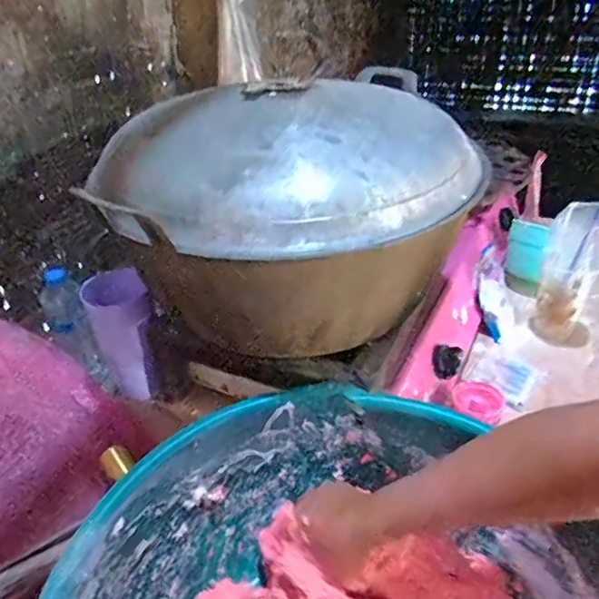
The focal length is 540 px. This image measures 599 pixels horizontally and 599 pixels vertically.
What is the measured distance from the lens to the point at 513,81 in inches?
81.43

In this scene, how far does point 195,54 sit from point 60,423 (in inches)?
28.09

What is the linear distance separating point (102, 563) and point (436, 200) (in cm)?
43.7

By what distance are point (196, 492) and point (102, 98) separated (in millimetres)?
715

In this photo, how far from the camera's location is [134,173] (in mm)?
547

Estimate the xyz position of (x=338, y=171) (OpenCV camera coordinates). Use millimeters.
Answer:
(37, -120, 501)

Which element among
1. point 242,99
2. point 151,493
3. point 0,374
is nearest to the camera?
point 151,493

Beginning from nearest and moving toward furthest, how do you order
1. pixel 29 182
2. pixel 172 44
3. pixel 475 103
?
1. pixel 29 182
2. pixel 172 44
3. pixel 475 103

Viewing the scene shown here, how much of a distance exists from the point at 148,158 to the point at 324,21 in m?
1.373

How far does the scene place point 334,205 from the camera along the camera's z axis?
489mm

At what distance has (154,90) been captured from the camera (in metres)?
1.023

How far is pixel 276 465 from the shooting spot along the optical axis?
1.862ft

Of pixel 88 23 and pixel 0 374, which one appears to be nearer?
pixel 0 374

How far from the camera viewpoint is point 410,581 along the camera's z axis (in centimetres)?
49.6

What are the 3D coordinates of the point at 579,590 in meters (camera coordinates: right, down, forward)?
(0.227, 0.236, 0.436)

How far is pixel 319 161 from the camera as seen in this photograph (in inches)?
20.21

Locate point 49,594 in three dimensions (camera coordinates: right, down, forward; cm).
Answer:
(-17.4, 20.5, 37.3)

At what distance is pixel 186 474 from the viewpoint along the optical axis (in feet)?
1.656

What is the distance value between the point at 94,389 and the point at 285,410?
365 millimetres

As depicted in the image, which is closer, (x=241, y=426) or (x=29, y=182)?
(x=241, y=426)

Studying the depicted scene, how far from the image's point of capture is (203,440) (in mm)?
511

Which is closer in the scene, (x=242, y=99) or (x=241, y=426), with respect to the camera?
(x=241, y=426)

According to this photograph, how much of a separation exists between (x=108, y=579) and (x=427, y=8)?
2271 mm
